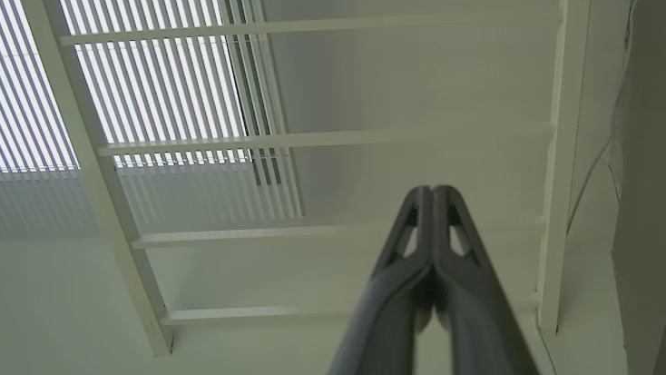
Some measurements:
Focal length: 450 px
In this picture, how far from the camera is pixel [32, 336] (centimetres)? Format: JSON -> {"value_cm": 124}
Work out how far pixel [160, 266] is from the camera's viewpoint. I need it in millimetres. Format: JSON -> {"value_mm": 1193}
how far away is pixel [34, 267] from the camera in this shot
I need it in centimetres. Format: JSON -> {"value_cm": 132}
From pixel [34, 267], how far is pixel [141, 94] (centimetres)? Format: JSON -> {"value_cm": 61}
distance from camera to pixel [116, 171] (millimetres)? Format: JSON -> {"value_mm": 949}
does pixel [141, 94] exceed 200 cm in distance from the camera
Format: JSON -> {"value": false}
